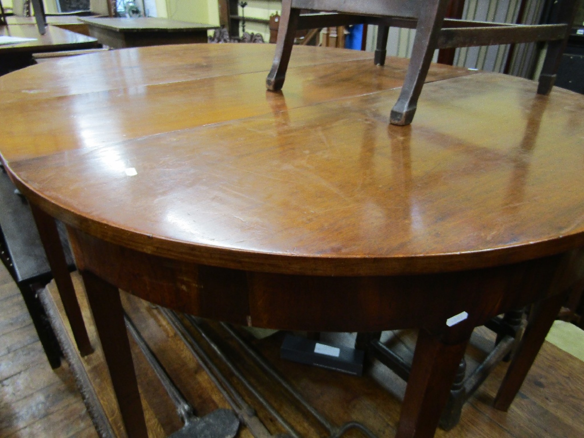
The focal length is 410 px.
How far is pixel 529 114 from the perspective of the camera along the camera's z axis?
0.79m

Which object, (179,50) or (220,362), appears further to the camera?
(179,50)

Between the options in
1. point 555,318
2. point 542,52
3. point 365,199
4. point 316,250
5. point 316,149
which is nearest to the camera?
point 316,250

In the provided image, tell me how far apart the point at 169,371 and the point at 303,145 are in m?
0.80

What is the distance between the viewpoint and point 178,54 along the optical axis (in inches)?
56.1

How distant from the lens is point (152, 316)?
4.34 ft

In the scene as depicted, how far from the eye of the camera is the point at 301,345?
116 centimetres

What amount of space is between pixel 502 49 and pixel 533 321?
2253 millimetres

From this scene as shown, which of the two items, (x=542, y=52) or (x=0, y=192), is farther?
(x=542, y=52)

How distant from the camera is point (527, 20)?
2424mm

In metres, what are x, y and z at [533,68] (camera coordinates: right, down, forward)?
(1.49, -0.93, 2.55)

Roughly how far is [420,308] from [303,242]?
0.50ft

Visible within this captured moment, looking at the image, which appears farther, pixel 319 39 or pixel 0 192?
pixel 319 39

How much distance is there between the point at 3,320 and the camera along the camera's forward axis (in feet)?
4.70

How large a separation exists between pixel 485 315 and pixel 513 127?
403 mm

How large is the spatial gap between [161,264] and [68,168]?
0.67 ft

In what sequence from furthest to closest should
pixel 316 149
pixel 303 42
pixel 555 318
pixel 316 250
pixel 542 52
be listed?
pixel 303 42 → pixel 542 52 → pixel 555 318 → pixel 316 149 → pixel 316 250

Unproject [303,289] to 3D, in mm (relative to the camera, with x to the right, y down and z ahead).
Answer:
(12, 71, 422)

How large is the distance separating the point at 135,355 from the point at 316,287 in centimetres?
94

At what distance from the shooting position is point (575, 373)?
1146 mm

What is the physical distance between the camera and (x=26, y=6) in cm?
470

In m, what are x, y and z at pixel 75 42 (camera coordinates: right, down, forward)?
(-1.10, -0.89, 2.10)

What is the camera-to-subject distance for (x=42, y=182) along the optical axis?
49 cm
